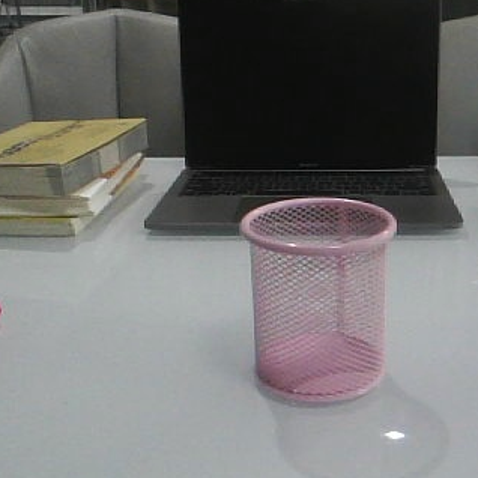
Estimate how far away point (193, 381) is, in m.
0.461
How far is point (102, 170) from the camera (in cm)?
75.0
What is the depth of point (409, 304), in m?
0.565
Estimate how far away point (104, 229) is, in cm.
72.6
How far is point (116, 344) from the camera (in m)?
0.506
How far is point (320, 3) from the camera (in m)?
0.844
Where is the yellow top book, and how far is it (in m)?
(36, 163), 0.694 m
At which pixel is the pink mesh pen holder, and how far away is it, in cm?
(320, 263), 39.3 cm
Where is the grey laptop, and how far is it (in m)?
(286, 93), 0.867 m
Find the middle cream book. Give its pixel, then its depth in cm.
(84, 202), 69.6 cm
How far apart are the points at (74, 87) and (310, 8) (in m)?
0.544
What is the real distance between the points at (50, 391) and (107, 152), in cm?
38.1
